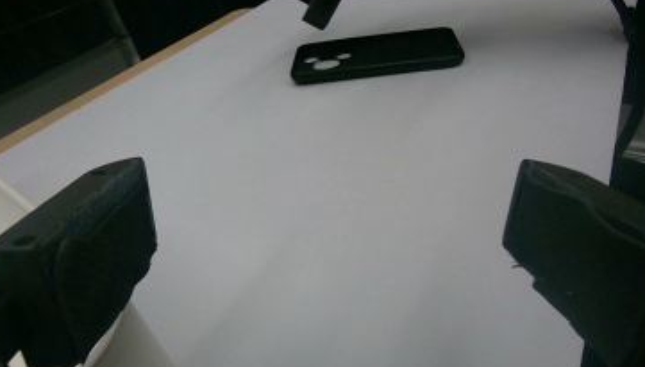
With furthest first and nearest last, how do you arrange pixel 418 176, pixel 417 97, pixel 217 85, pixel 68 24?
pixel 68 24, pixel 217 85, pixel 417 97, pixel 418 176

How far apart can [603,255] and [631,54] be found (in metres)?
0.38

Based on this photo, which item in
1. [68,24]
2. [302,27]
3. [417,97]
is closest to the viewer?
[417,97]

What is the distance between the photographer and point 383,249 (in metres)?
0.22

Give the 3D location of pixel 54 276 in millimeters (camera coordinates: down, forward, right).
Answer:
(15, 59, -43)

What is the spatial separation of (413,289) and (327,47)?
330mm

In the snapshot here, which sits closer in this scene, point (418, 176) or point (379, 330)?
point (379, 330)

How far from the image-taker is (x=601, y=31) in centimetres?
38.2

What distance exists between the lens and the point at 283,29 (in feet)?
1.77

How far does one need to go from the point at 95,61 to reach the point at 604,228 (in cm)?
200.7

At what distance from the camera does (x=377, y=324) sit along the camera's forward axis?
18.2 cm

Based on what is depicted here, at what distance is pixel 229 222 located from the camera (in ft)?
0.82

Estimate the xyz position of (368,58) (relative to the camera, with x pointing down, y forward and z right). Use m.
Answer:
(-0.127, 0.398, 0.046)

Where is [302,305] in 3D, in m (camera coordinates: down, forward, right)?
(0.062, 0.196, -0.010)

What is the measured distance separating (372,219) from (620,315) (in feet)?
0.56

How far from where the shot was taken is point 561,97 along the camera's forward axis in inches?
12.06

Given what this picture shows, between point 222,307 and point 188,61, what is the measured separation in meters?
0.40

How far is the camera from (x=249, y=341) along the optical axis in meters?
0.18

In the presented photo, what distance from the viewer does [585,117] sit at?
0.926 feet

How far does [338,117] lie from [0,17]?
1767 millimetres

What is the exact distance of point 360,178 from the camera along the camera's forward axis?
10.54 inches

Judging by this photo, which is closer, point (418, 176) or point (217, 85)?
point (418, 176)

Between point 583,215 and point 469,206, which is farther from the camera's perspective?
point 469,206
